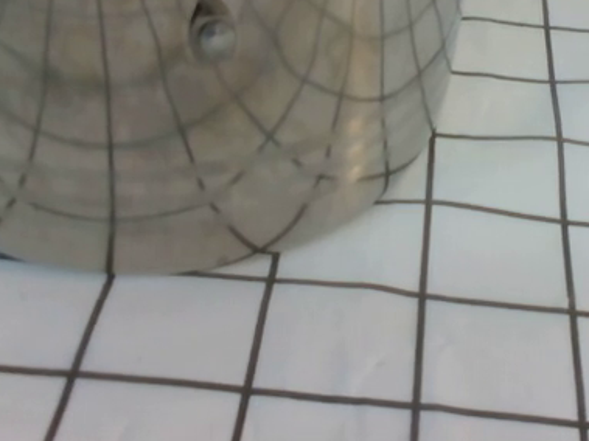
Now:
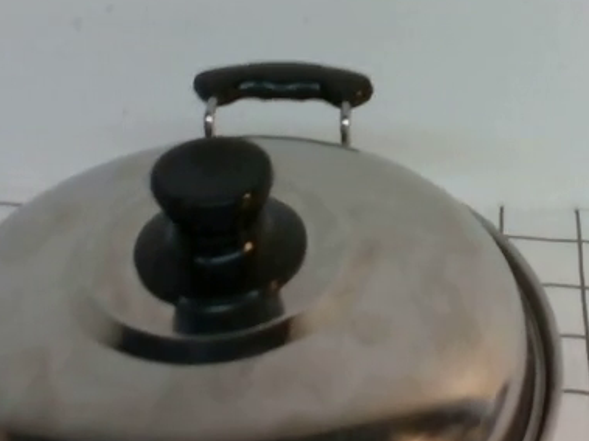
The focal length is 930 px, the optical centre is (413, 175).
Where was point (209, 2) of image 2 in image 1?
out of view
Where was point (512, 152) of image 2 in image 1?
out of view
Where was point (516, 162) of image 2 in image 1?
out of view
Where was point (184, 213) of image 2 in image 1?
out of view
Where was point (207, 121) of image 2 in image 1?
out of view
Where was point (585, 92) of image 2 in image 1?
out of view
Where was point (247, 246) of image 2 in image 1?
out of view
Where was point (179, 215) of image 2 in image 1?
out of view
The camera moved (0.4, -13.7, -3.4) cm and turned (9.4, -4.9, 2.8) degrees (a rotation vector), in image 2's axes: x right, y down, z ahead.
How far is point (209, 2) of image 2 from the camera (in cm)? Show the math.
Match in image 1: out of view, so can't triangulate
Depth: about 53.9 cm
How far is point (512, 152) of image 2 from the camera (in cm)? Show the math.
Match in image 1: out of view, so can't triangulate
Depth: about 58.5 cm
